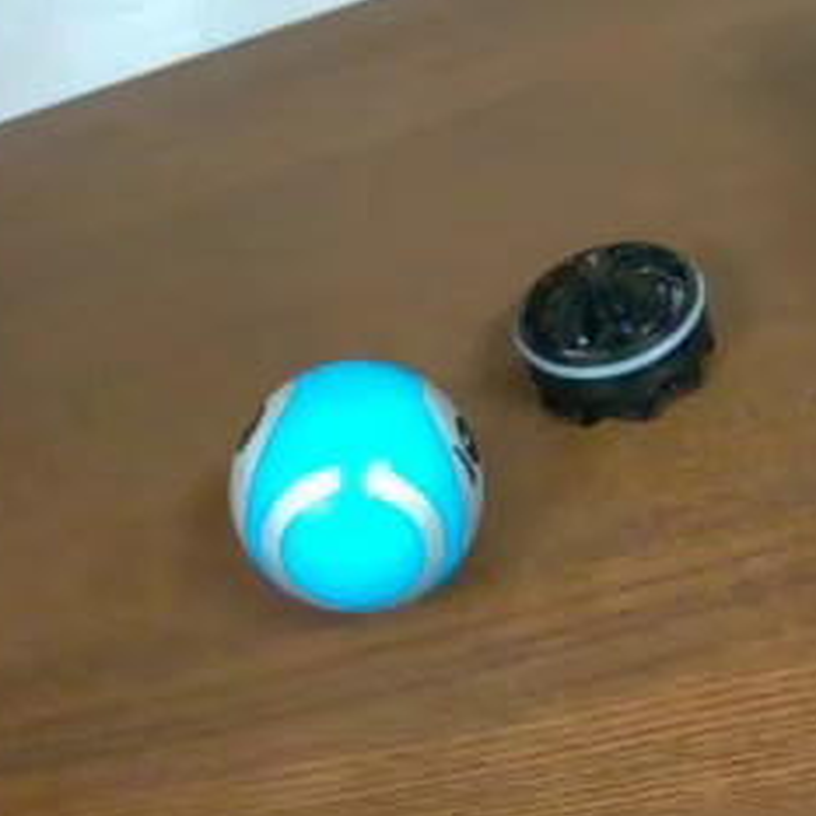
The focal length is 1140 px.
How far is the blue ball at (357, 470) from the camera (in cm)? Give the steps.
True span ~ 5.7 cm
Edges: (357, 362), (357, 611)
Apparent span = 611 - 362 = 249 px
Depth = focal length * true span / apparent span = 1140 * 5.7 / 249 = 26.1 cm
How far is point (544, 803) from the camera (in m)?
0.233
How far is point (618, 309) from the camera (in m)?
0.307
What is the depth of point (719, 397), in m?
0.301
